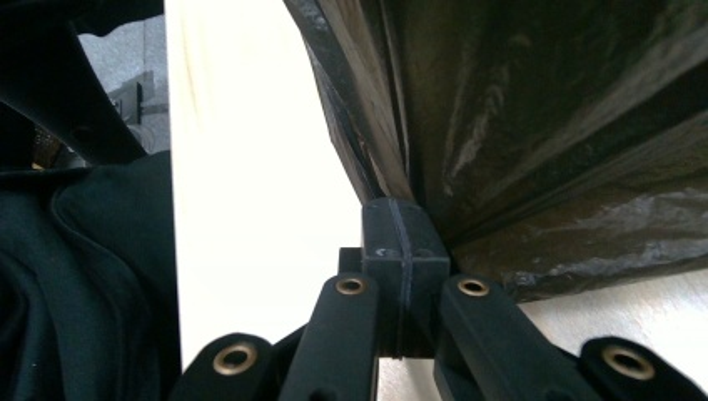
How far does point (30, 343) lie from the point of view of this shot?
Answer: 0.203 m
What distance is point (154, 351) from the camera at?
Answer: 0.234 m
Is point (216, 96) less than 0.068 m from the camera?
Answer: nope
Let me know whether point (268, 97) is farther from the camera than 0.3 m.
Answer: nope
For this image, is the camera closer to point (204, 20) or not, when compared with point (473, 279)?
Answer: nope
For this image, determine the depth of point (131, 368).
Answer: 0.219 m
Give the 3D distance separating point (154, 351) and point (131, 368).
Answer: 0.017 m
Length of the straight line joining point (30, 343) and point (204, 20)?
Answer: 0.205 m
